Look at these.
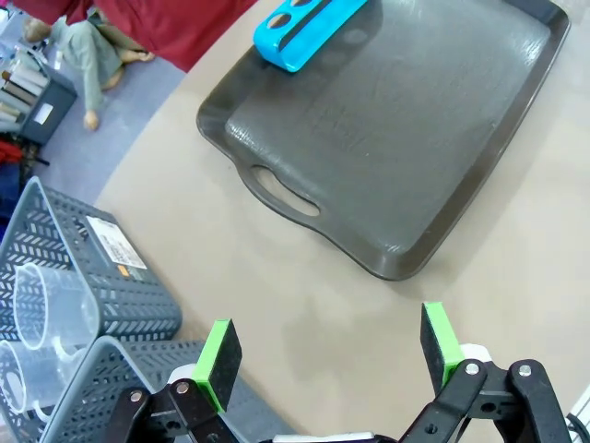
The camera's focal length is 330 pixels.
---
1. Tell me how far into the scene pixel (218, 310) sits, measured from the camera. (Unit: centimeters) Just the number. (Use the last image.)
33.3
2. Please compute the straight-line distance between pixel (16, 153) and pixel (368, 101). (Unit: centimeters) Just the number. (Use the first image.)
270.5
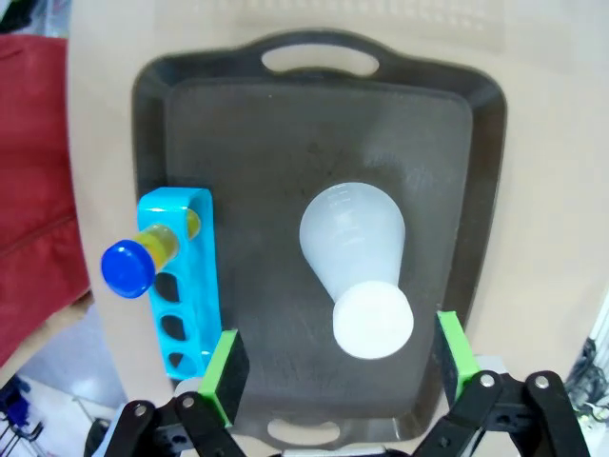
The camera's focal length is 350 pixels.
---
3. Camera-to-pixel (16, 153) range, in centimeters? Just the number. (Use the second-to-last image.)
183.3
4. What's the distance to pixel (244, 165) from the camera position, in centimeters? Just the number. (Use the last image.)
26.9
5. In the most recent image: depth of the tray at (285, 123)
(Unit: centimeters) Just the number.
25.6
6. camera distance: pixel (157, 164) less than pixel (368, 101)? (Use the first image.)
No
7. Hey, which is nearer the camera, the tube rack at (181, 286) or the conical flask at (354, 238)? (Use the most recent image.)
conical flask
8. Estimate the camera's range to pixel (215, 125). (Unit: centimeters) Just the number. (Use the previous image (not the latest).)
35.9
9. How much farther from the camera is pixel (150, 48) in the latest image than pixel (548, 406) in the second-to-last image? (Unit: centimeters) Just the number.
17.6
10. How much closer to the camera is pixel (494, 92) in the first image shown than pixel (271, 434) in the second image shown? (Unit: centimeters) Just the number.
8.2
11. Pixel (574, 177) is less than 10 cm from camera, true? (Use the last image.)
No
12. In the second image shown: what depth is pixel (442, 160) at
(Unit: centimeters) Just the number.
26.1
